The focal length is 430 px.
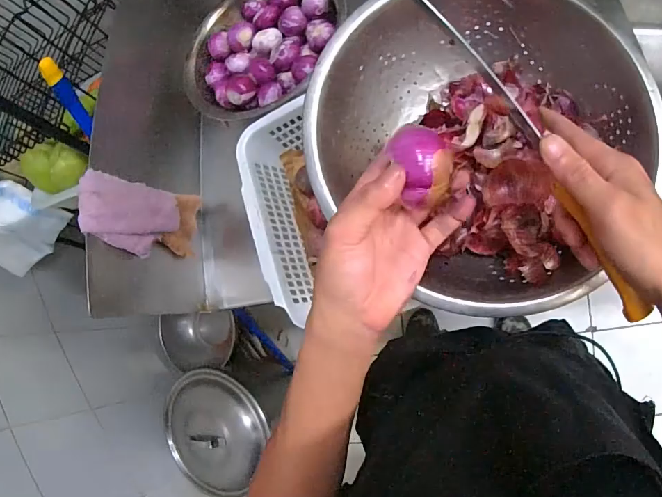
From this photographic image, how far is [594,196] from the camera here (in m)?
0.206

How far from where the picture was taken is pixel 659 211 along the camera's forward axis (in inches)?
7.74

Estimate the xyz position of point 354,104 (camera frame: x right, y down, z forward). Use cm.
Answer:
(2.1, -14.8, 42.0)

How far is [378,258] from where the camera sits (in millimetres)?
318

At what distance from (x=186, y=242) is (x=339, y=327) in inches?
17.30

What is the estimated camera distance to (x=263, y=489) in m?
0.325

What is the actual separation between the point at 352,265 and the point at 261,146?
0.364m

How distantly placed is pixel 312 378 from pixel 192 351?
1.168 metres

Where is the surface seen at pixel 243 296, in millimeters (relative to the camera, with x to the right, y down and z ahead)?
(-143, 74, 681)

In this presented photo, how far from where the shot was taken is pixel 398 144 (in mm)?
282

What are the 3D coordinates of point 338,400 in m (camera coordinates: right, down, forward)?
(0.005, 0.116, 0.312)

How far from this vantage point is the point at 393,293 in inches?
11.95

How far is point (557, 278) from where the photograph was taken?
13.91 inches

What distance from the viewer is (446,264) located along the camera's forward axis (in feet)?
1.356

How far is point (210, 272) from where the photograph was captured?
0.710m
